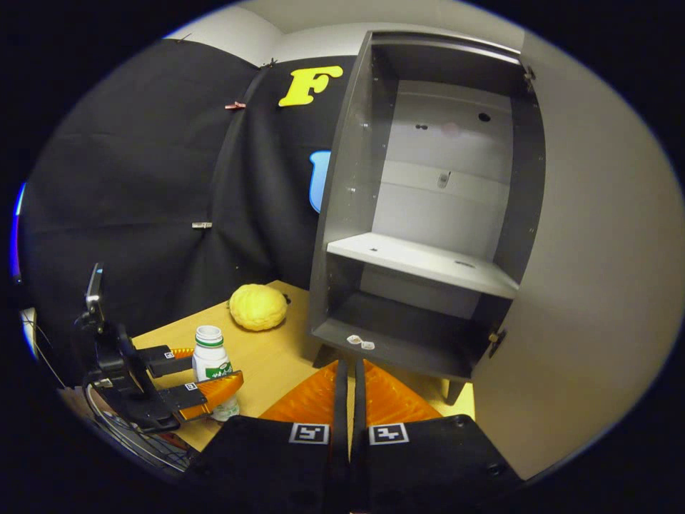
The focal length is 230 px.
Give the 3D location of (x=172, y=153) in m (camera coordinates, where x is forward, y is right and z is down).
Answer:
(0.744, -0.804, -0.557)

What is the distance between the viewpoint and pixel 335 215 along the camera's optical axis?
0.437 m

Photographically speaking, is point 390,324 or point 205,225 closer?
point 390,324

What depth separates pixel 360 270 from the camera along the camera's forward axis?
0.691 metres

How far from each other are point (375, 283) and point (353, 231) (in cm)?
23.8

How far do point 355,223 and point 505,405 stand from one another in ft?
1.653

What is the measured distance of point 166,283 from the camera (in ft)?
2.785

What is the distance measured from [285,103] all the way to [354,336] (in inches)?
45.96

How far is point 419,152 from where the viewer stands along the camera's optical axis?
0.573 m

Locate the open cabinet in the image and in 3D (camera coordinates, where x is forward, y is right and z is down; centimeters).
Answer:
(428, 213), at (59.1, 23.7, -13.7)

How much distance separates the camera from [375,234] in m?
0.638

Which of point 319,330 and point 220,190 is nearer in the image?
point 319,330

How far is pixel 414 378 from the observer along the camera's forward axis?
49.1 cm

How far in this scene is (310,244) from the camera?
93.3 cm

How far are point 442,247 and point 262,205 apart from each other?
76.1 centimetres

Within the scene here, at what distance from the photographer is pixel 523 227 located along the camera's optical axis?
36.3 centimetres

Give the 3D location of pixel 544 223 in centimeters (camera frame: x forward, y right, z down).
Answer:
(23.4, 29.3, -5.8)

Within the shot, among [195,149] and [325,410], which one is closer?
[325,410]
